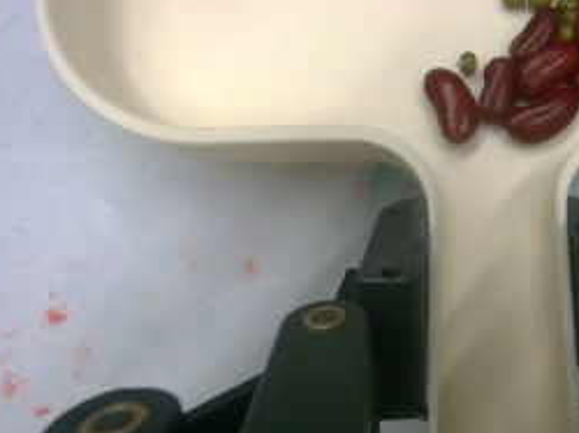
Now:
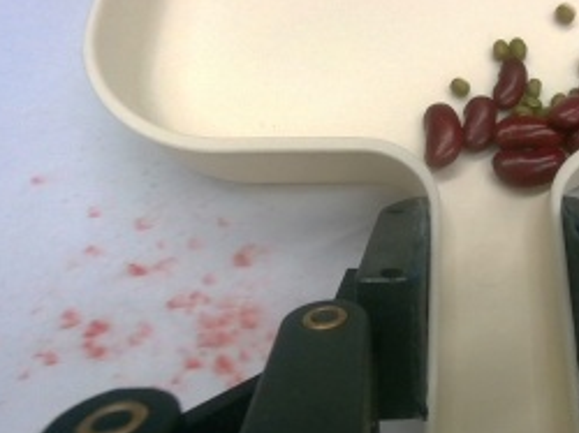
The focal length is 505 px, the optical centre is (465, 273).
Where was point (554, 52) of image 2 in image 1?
out of view
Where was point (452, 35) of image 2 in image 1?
out of view
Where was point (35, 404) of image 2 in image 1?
out of view
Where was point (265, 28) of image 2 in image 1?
out of view
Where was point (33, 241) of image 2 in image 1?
out of view
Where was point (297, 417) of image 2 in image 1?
on the gripper
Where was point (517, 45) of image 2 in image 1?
out of view
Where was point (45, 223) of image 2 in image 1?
out of view
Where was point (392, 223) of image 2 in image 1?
on the gripper
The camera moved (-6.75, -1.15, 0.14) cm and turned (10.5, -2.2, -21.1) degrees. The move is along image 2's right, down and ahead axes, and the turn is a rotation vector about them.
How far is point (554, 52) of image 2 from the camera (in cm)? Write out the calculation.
Match in image 1: out of view, so can't triangulate
Depth ≈ 12.8 cm
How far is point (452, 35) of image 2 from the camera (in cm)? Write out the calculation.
Match in image 1: out of view, so can't triangulate
Depth ≈ 13.0 cm
